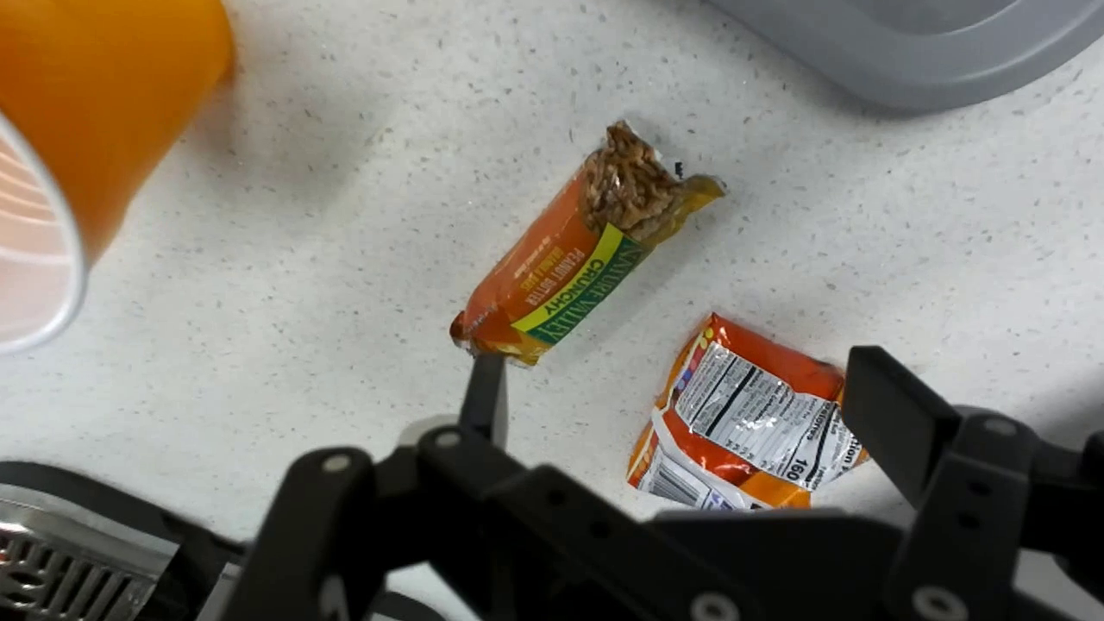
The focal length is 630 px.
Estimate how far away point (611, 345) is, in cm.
30.9
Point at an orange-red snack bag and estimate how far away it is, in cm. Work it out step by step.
Position in the image: (745, 442)
Edges: (662, 394), (841, 473)
Size in the image = √((841 − 662)² + (473 − 394)²) = 196 px
Actual size ≈ 8.7 cm
Depth = focal length × actual size / size in the image = 630 × 8.7 / 196 = 28.0 cm
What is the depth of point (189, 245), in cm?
27.6
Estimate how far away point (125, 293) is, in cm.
29.5
